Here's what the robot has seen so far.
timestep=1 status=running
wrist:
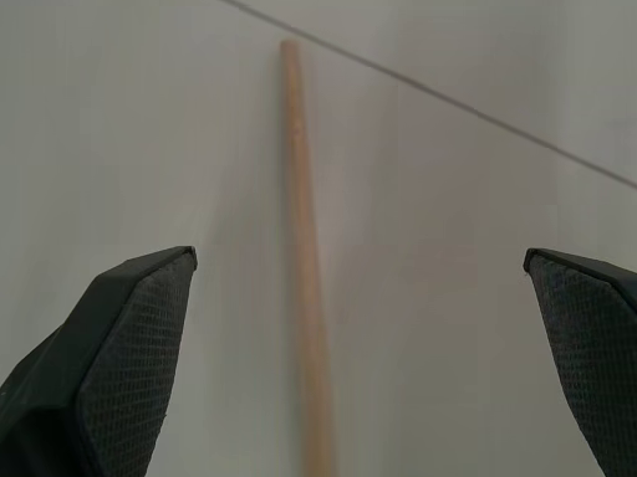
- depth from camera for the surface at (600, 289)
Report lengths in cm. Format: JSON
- {"value_cm": 7.6}
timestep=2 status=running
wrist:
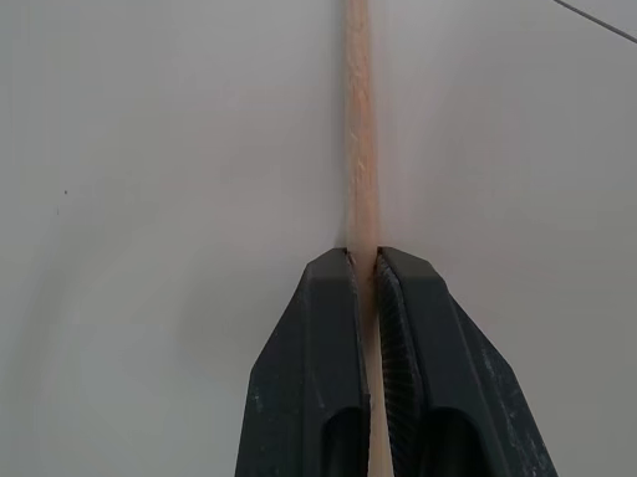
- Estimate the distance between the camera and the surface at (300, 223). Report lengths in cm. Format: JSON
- {"value_cm": 10.6}
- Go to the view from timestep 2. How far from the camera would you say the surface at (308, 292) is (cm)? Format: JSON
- {"value_cm": 7.7}
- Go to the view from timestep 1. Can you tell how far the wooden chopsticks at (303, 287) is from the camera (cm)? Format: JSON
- {"value_cm": 13.7}
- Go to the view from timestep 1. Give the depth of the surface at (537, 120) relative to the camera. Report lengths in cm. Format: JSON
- {"value_cm": 15.6}
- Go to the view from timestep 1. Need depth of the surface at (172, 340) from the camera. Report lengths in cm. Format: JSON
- {"value_cm": 8.8}
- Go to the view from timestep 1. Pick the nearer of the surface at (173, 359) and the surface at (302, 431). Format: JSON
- {"value": "surface at (173, 359)"}
